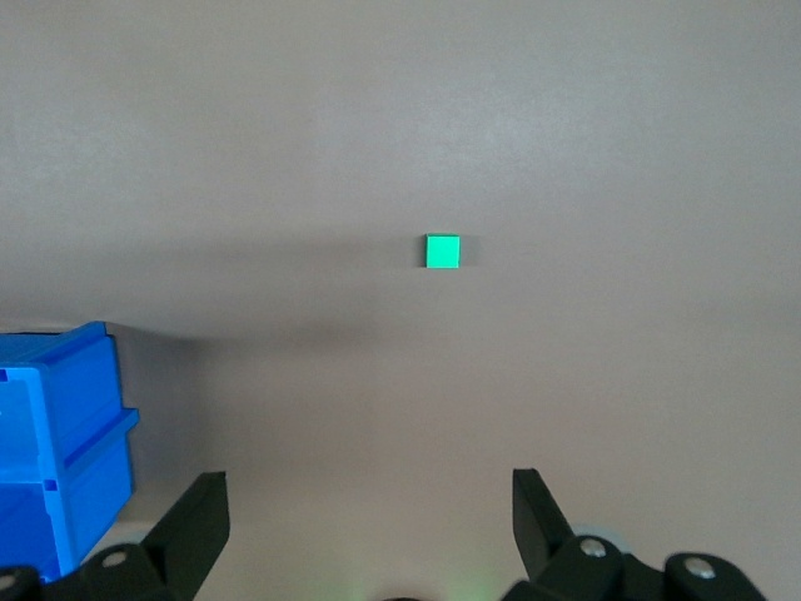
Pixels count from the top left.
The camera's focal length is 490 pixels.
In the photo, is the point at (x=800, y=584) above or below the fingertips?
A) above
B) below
B) below
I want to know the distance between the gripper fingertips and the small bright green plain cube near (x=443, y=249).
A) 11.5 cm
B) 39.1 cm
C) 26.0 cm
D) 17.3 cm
B) 39.1 cm
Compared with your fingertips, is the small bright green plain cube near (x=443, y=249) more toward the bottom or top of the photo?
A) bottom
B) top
B) top
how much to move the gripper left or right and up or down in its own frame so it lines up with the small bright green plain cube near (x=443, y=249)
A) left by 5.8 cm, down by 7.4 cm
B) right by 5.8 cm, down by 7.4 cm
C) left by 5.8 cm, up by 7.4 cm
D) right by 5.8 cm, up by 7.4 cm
D) right by 5.8 cm, up by 7.4 cm
